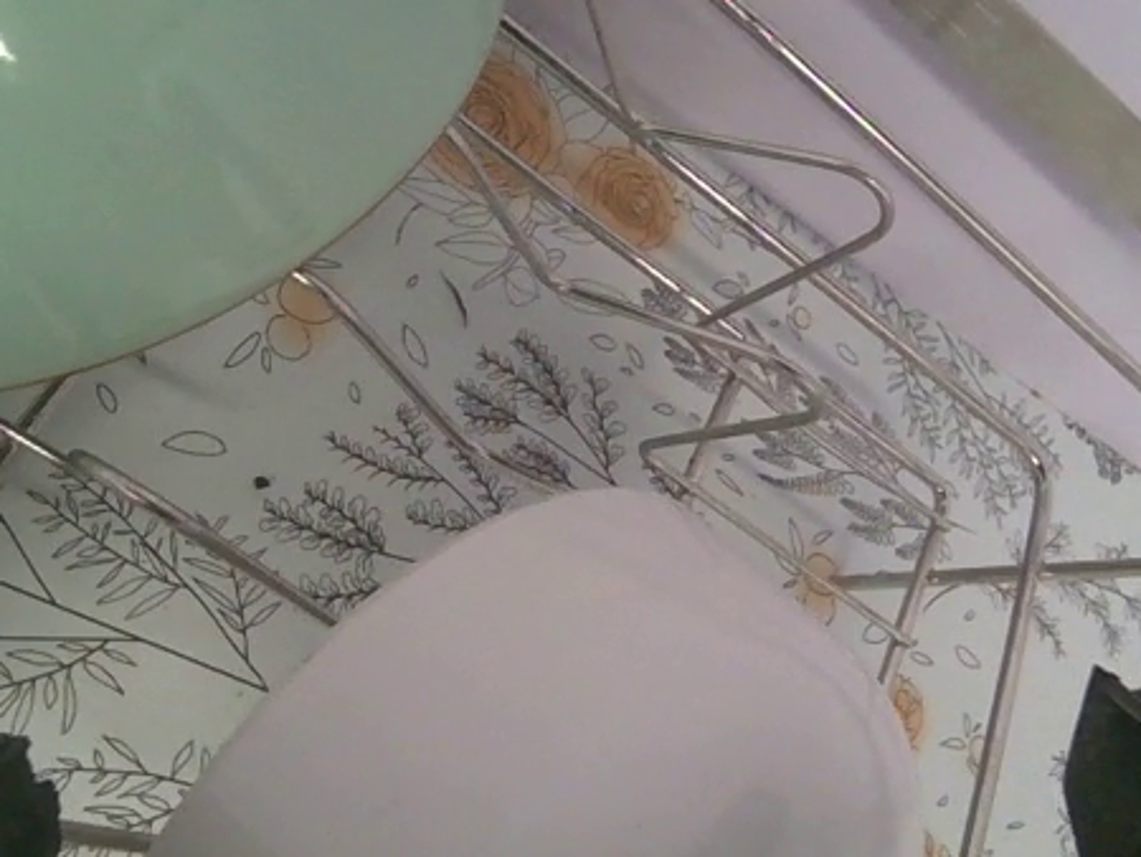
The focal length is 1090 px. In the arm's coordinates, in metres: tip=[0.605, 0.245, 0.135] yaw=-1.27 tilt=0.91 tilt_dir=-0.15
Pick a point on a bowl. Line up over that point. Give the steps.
Bowl: pixel (3, 54)
Spot straight below the gripper: (548, 792)
Error right in the picture ≈ -0.054 m
Error up in the picture ≈ 0.068 m
Picture right, in the arm's axes = (cos(yaw), sin(yaw)) = (cos(-1.27), sin(-1.27)) = (0.296, -0.955)
Picture up, in the arm's axes = (-sin(yaw), cos(yaw)) = (0.955, 0.296)
Move = error right × picture right + error up × picture up = -0.054 × (0.296, -0.955) + 0.068 × (0.955, 0.296) = (0.049, 0.072) m
Goal = tip + move = (0.605, 0.245) + (0.049, 0.072) = (0.654, 0.317) m
Length of the move = √(0.049² + 0.072²) = 0.087 m
Already lined up (within 0.02 m)? 0.087 ≥ 0.02, so no
